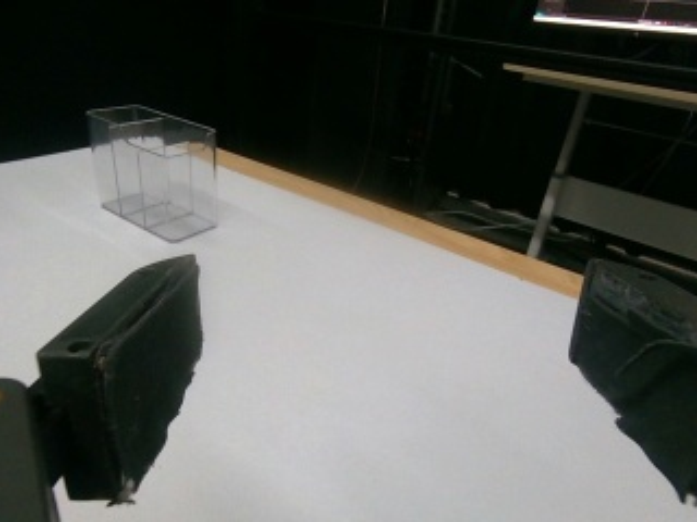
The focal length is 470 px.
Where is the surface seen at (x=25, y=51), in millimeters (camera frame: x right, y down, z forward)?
(-533, -347, 762)

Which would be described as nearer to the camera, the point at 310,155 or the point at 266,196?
the point at 266,196

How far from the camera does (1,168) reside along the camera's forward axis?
56.3 centimetres

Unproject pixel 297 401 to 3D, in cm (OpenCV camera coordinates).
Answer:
(-3.2, 8.7, 29.3)

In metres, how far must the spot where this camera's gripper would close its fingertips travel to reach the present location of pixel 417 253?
0.372

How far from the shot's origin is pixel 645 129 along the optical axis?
1.639 metres

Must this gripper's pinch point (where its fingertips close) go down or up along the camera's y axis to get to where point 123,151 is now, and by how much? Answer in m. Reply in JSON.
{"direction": "up", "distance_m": 0.112}

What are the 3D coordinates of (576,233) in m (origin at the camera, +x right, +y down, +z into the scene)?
(0.960, -0.115, 2.011)

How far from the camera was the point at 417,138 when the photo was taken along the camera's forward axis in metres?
1.775

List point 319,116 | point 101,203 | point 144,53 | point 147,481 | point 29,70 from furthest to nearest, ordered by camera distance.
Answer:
point 319,116 → point 144,53 → point 29,70 → point 101,203 → point 147,481

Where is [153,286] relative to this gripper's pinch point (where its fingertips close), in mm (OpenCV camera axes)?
(-41, -4, -30)

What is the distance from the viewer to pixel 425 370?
32.9cm

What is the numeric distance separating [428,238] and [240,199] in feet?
0.733

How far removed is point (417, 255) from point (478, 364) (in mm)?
159

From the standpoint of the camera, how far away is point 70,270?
38.8cm

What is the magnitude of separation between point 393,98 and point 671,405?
167.3 cm

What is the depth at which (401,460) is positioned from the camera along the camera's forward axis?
264mm

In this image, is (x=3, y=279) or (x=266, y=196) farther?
(x=266, y=196)

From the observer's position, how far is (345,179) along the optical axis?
66.45 inches

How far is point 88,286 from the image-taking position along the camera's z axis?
0.373 meters

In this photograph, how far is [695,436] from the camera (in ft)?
0.226

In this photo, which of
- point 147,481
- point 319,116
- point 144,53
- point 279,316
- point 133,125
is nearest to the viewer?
point 147,481

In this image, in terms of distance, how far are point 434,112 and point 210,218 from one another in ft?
4.535

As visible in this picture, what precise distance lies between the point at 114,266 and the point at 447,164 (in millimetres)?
1859

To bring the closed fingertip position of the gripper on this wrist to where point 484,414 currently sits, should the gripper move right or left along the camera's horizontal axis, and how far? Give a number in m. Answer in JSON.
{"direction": "right", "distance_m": 0.080}

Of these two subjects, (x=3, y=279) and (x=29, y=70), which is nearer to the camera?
(x=3, y=279)

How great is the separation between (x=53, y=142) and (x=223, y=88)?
0.446 metres
